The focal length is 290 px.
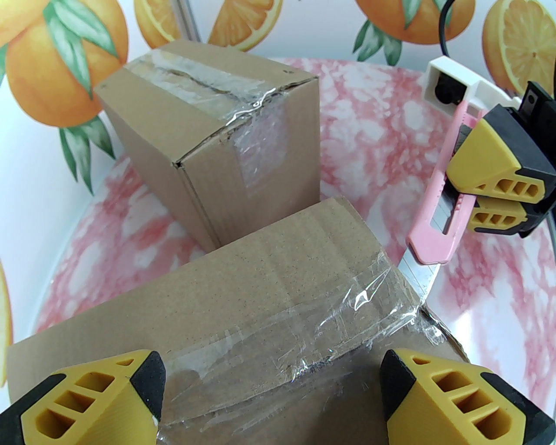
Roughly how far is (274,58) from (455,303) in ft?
1.91

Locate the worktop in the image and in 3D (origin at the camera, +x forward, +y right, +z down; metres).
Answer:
(369, 130), at (0.398, 0.146, -0.137)

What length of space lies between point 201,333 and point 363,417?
7.4cm

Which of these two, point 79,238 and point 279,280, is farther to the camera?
point 79,238

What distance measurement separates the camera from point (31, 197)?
1.009 feet

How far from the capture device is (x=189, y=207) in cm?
21.6

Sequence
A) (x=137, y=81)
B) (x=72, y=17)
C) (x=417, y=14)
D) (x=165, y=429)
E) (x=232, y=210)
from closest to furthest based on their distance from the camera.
(x=165, y=429) → (x=232, y=210) → (x=137, y=81) → (x=72, y=17) → (x=417, y=14)

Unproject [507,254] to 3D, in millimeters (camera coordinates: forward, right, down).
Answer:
(262, 288, 37)

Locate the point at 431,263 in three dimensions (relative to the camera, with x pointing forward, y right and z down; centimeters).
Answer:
(10.9, 6.8, 1.7)

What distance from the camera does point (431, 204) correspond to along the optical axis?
121mm

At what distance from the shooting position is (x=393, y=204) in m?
0.32

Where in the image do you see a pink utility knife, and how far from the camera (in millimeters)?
(438, 209), 122 millimeters

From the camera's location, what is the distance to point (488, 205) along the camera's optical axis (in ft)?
0.42

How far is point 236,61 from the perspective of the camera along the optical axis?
0.23 metres

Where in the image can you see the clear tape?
(330, 321)

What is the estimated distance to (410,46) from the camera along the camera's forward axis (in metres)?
0.48

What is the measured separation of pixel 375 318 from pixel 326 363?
2.5 cm

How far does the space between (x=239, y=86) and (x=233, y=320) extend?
16.4cm

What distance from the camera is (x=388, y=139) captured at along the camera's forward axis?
383 millimetres

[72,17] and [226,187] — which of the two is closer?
[226,187]
